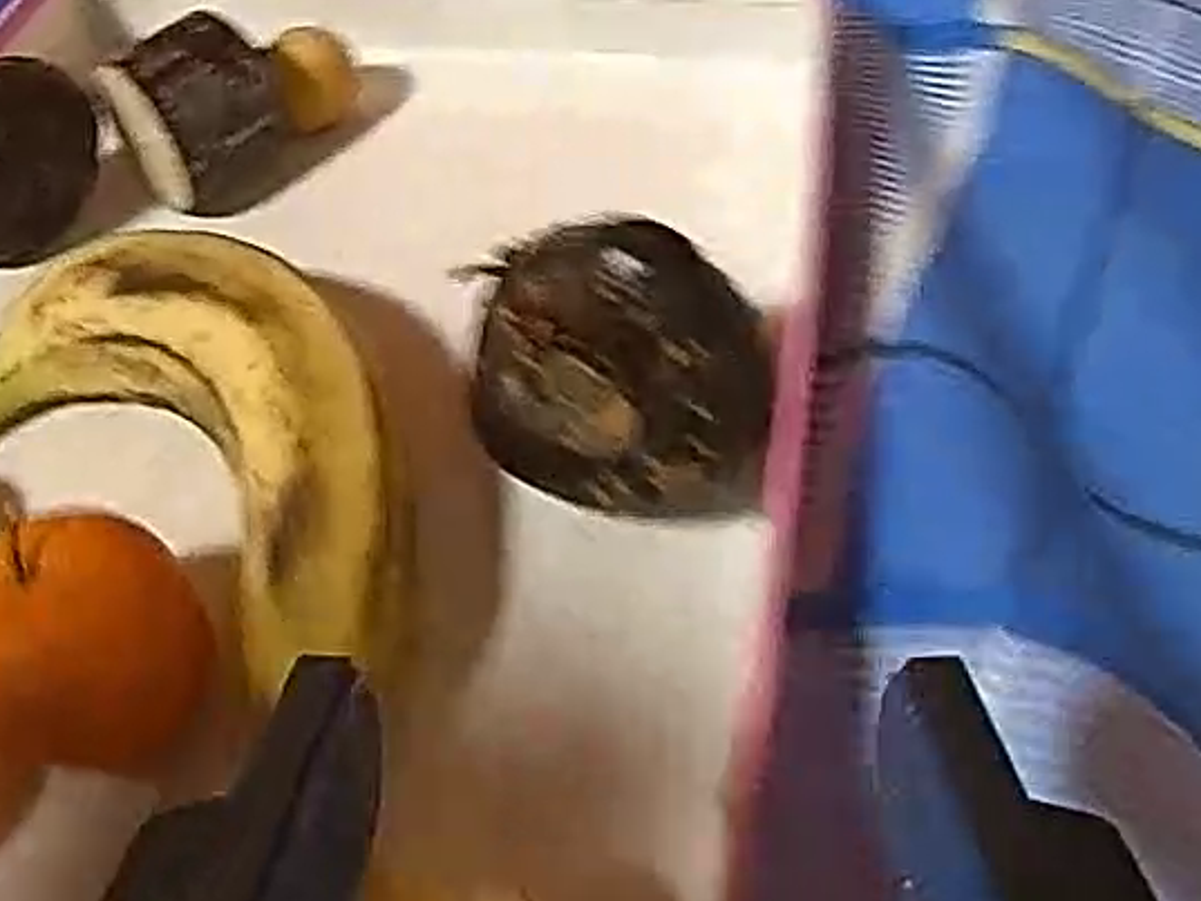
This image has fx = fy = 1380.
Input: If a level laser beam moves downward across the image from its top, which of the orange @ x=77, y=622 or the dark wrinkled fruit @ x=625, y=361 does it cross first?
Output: The dark wrinkled fruit.
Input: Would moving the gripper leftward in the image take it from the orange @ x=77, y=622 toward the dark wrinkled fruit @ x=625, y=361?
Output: No.
